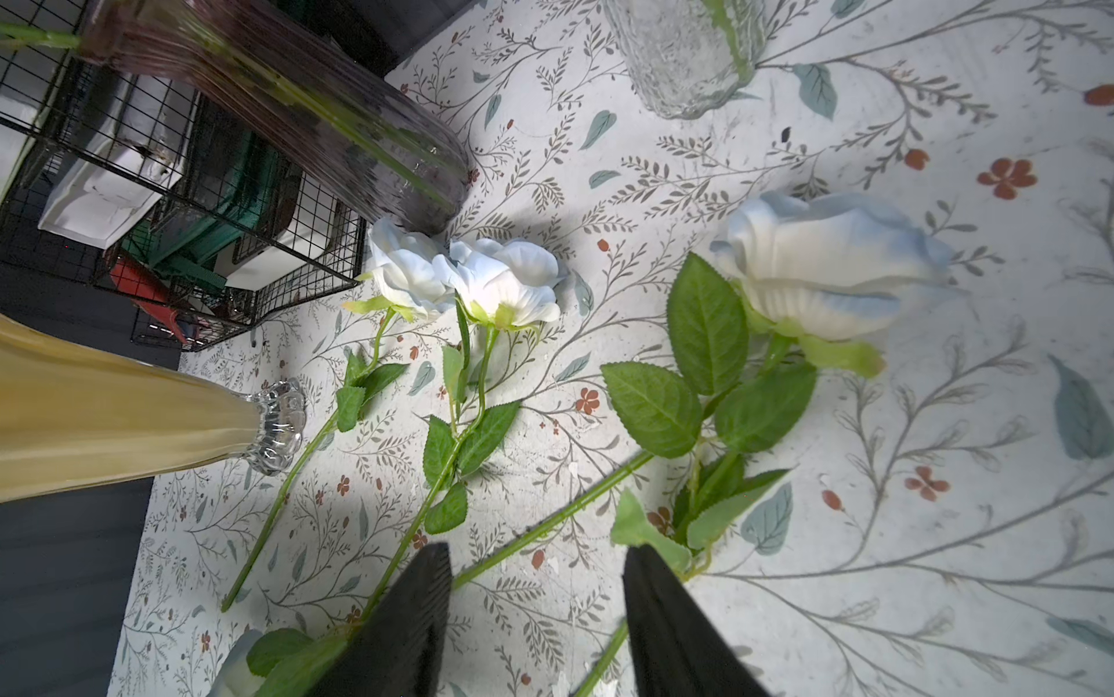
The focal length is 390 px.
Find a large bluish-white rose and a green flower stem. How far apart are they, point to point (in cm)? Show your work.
Large bluish-white rose: pixel (505, 279), depth ≈ 23.1 cm
Green flower stem: pixel (551, 524), depth ≈ 23.4 cm
Offset in the image plane ≈ 13.9 cm
Depth offset = 23.4 − 23.1 = 0.3 cm
Total distance = √(offset in the image plane² + depth offset²) = √(13.9² + 0.3²) = 13.9 cm
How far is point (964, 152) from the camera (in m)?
0.17
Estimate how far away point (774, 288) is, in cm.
15.7
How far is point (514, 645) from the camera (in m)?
0.23
